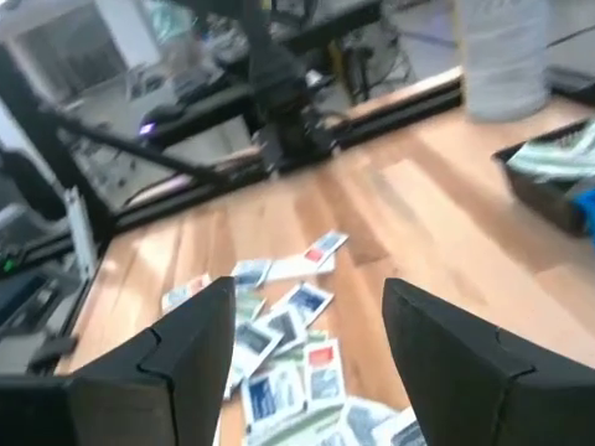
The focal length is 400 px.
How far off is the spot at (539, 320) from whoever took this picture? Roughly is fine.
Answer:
32 centimetres
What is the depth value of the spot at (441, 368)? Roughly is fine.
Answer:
8 centimetres
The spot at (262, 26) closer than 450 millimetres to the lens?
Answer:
no
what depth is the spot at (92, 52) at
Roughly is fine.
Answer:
399 centimetres
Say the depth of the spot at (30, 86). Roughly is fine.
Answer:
55 centimetres
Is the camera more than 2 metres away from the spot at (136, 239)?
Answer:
no
